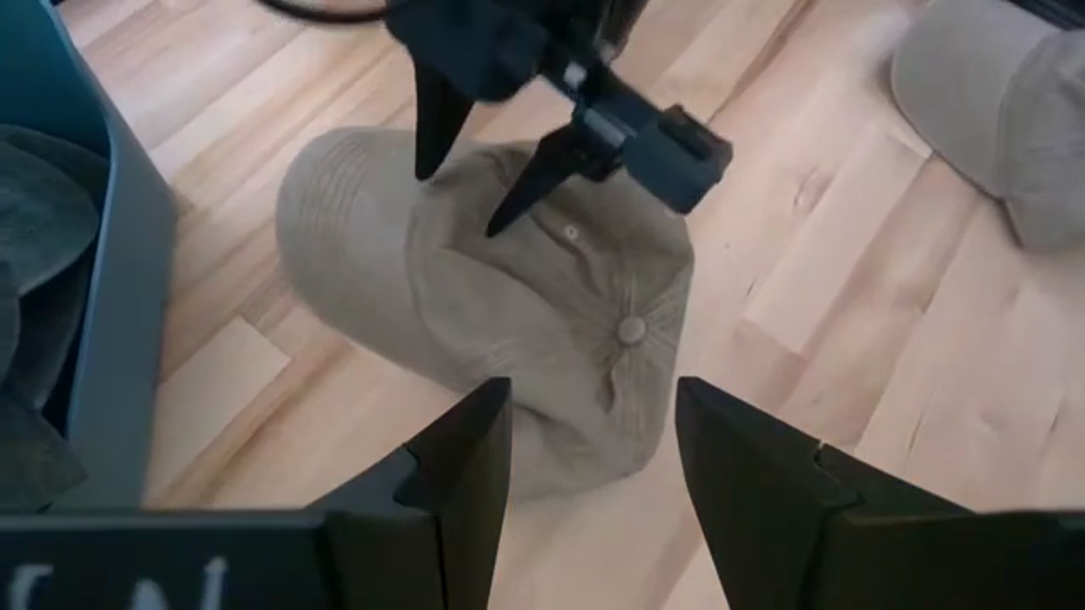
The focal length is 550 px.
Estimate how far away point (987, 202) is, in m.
0.384
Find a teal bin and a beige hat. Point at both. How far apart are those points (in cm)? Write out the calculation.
Teal bin: at (55, 100), depth ≈ 27.4 cm
Beige hat: at (545, 305), depth ≈ 27.4 cm
Difference in the image plane ≈ 26.8 cm
Depth difference = 27.4 - 27.4 = 0.0 cm
Total distance = √(difference in the image plane² + depth difference²) = √(26.8² + 0.0²) = 26.8 cm
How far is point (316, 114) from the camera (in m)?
0.353
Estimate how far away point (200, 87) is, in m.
0.352
